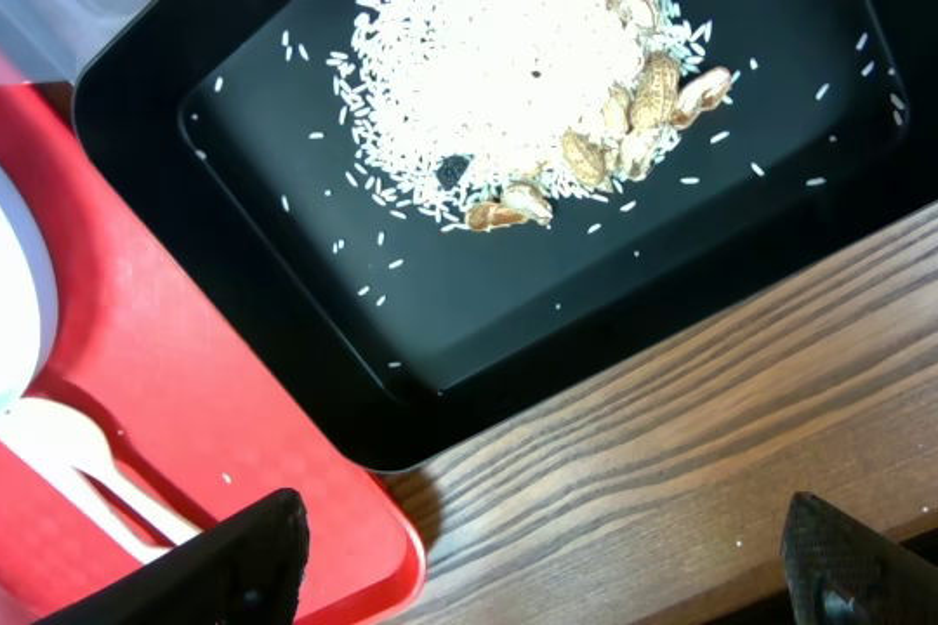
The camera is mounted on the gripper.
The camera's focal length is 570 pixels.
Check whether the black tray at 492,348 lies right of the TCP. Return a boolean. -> False
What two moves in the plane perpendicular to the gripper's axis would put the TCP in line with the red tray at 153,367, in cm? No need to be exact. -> left: 19, down: 7
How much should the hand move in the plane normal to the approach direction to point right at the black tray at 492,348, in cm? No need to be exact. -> left: 2, down: 5
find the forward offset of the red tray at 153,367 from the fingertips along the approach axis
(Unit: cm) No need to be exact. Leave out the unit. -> 17
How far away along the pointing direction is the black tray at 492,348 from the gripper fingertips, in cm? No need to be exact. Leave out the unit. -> 15
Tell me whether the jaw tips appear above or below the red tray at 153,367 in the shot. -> Below
